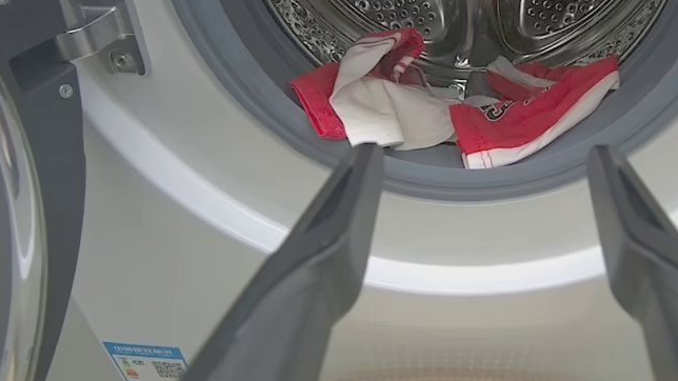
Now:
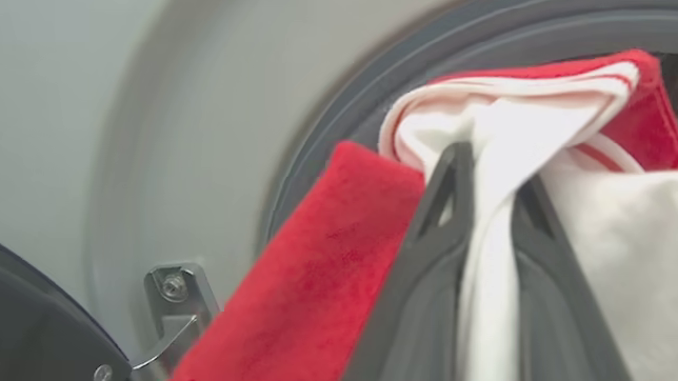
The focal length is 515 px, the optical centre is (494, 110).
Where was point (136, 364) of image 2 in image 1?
out of view
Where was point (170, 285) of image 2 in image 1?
out of view
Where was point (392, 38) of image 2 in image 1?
out of view
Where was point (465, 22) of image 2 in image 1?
out of view
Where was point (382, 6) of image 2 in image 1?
out of view
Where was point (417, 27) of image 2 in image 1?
out of view
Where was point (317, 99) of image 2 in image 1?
out of view
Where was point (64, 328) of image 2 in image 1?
out of view
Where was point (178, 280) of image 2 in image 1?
out of view
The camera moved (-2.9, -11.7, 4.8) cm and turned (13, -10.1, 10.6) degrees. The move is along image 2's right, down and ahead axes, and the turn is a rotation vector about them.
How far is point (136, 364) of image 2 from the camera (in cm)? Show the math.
Match in image 1: out of view, so can't triangulate
Depth: about 21.4 cm
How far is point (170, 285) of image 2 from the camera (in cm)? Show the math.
Match in image 1: out of view, so can't triangulate
Depth: about 23.3 cm
